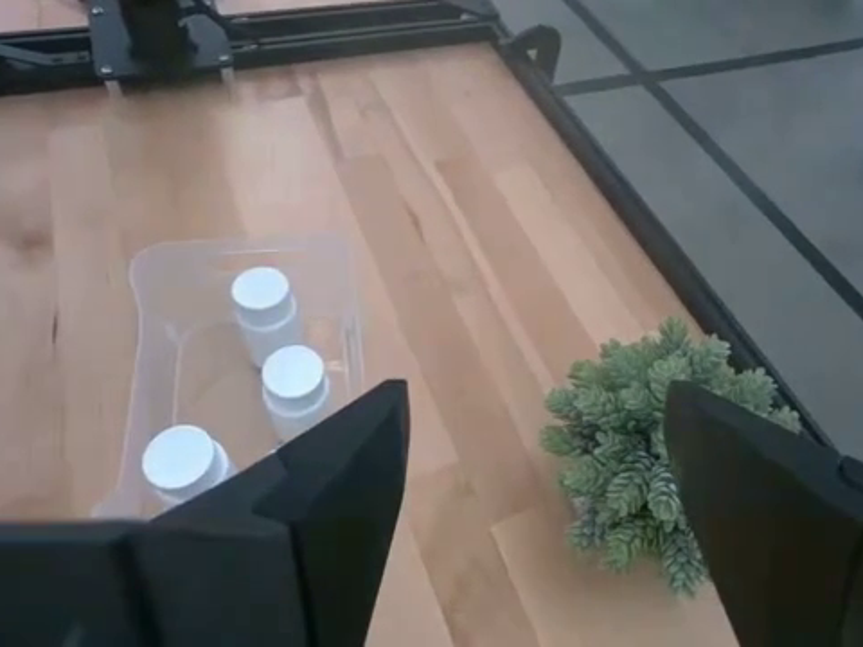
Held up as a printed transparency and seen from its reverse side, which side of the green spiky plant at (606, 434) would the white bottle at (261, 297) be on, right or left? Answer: Right.
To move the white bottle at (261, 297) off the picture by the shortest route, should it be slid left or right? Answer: Left.
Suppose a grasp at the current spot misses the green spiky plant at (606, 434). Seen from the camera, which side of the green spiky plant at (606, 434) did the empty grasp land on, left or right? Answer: Left.
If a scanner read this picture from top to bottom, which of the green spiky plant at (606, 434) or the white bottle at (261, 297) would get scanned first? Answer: The white bottle.
